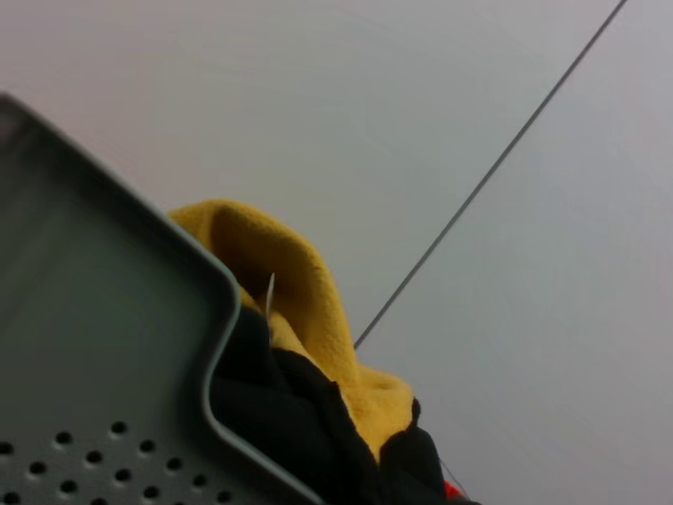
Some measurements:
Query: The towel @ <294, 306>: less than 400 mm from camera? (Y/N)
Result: Y
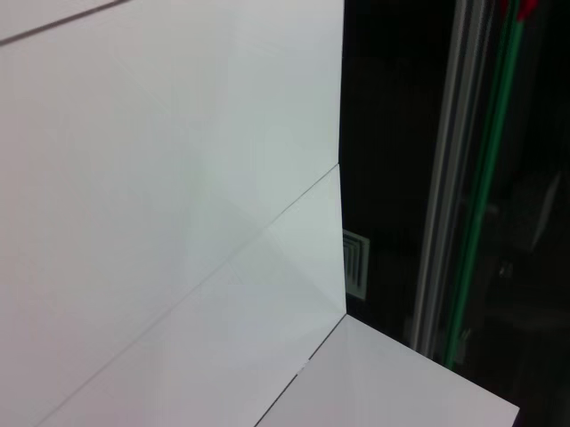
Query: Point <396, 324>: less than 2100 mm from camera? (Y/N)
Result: N
